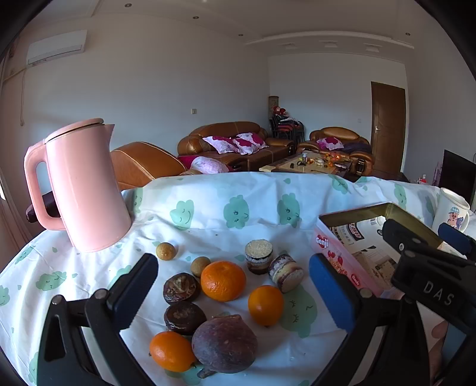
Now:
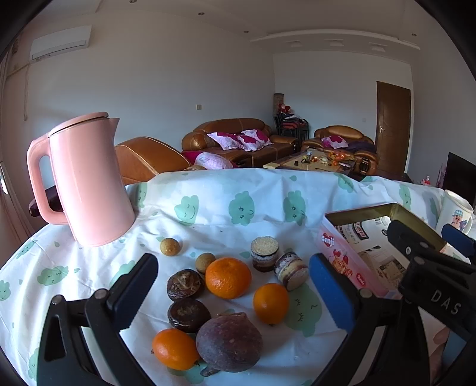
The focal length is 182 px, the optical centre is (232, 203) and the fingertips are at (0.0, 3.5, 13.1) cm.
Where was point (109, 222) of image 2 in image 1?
[106, 227]
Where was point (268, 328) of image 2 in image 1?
[263, 330]
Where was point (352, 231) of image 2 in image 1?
[347, 232]
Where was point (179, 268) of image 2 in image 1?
[175, 272]
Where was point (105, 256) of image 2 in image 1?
[102, 261]
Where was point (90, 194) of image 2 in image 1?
[87, 200]
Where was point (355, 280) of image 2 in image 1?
[351, 280]
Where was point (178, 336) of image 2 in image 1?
[175, 338]
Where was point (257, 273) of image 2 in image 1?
[252, 276]
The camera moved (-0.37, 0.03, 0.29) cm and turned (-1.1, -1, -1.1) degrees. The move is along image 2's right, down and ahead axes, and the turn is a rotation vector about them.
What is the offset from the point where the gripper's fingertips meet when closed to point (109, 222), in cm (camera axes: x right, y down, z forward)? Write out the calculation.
Same point in image 1: (106, 227)
Lens distortion: too large to triangulate
Estimated depth ≈ 25.4 cm
Right of the camera ≈ -20.5 cm
Down from the camera ≈ 3.3 cm
From the fingertips = (right, down, depth) − fingertips = (-20.5, 3.3, 25.4) − (0.0, 3.5, 13.1) = (-20.5, -0.2, 12.3) cm
Would the fingertips close on that exact spot? no
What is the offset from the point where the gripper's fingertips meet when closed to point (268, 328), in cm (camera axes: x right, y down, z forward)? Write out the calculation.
Same point in image 1: (263, 330)
Lens distortion: too large to triangulate
Estimated depth ≈ 13.4 cm
Right of the camera ≈ 3.2 cm
Down from the camera ≈ 11.4 cm
From the fingertips = (right, down, depth) − fingertips = (3.2, 11.4, 13.4) − (0.0, 3.5, 13.1) = (3.2, 7.9, 0.3) cm
Would the fingertips close on that exact spot? no
